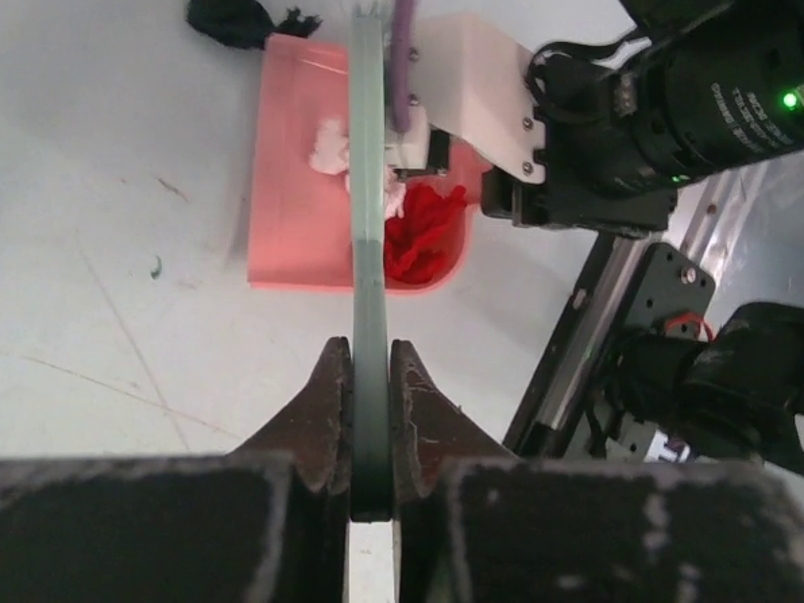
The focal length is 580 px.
Query: What's the approach-axis offset to the dark scrap at (x=232, y=4) from the fingertips? (Unit: centimeters)
Result: 24.5
Query: Tell me which way, left or right, the TCP should go for the dark scrap at (x=232, y=4).
Result: left
